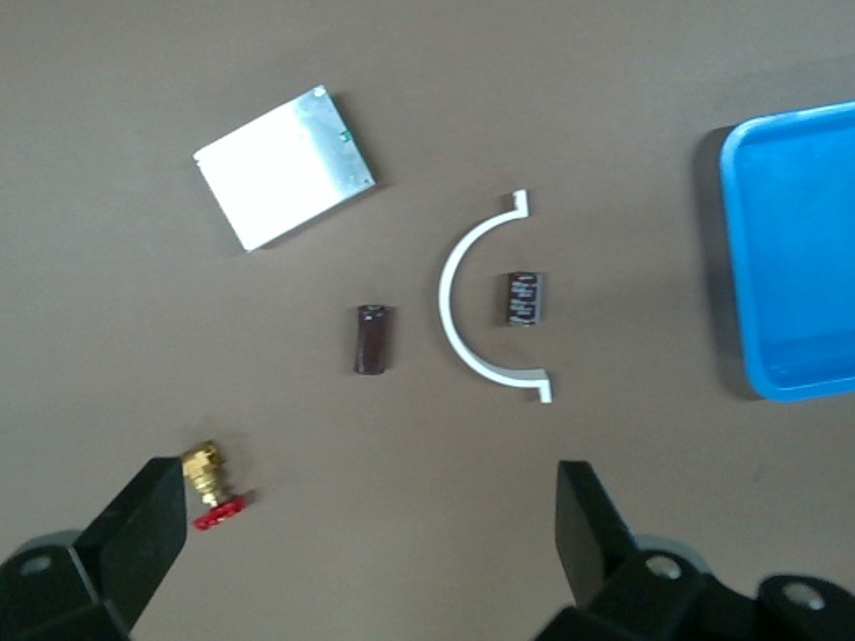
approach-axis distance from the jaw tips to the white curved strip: 42.0 centimeters
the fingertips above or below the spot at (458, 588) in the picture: above
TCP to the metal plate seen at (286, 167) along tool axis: 40.5 centimeters
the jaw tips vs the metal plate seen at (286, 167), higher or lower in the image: lower
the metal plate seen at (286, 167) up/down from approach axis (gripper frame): up by 10.6 centimeters
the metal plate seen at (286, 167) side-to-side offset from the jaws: left by 9.9 centimeters
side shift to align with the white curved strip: right by 11.2 centimeters
